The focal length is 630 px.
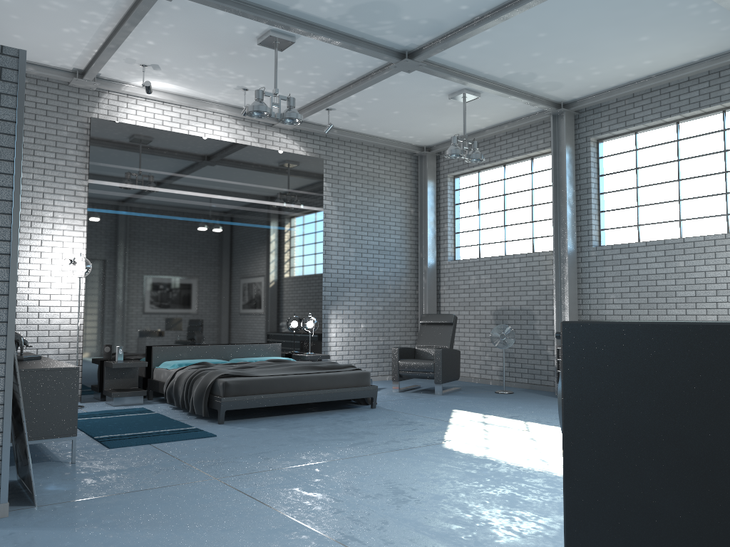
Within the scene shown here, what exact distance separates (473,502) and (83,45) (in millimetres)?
6255

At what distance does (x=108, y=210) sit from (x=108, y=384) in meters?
2.14

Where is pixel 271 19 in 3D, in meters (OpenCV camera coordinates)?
(-0.90, -2.44, 6.06)

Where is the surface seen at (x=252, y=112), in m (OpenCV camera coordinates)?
(-1.18, -1.67, 6.58)

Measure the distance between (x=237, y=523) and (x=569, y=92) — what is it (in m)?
7.11

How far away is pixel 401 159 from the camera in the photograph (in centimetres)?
1095

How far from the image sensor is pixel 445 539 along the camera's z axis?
299 cm

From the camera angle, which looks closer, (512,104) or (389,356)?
(512,104)

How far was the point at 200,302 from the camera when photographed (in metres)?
8.51

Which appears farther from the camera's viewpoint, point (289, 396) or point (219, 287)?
point (219, 287)

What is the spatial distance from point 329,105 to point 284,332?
328 cm

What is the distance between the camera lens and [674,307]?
299 inches

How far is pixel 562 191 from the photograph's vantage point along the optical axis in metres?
8.70

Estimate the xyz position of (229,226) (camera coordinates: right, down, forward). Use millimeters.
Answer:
(-1893, -651, 8814)

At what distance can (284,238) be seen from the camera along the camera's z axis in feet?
30.6

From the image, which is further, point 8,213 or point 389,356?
point 389,356

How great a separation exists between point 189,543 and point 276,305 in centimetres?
633

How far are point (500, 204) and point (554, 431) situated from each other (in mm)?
5072

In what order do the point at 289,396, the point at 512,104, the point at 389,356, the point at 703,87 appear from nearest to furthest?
the point at 289,396 → the point at 703,87 → the point at 512,104 → the point at 389,356

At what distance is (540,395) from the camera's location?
850cm

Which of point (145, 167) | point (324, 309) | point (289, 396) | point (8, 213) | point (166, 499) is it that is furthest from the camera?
point (324, 309)

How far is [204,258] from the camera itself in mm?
8569

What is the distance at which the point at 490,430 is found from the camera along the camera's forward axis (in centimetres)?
587
